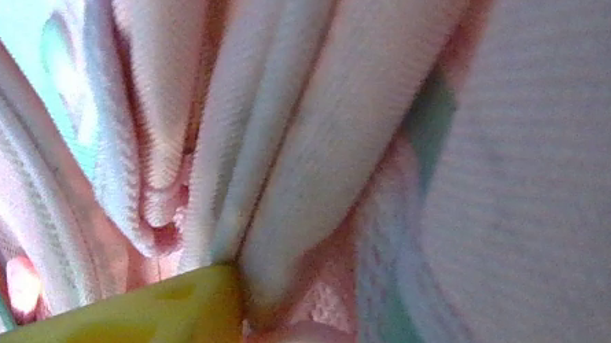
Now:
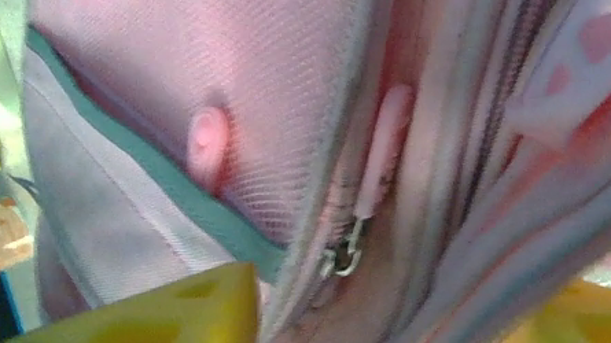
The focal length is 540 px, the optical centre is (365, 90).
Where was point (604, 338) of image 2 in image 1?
on the gripper
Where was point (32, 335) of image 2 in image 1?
on the gripper
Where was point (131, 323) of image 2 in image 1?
on the gripper
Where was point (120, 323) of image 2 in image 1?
on the gripper
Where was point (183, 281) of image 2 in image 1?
on the gripper
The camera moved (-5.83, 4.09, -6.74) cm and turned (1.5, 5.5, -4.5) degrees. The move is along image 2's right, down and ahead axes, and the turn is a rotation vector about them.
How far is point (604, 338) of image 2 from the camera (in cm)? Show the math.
Same point in image 1: it moves with the camera, so can't triangulate
Depth by eye ≈ 7.2 cm
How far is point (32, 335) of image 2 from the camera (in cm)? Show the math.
Same point in image 1: it moves with the camera, so can't triangulate
Depth by eye ≈ 6.7 cm
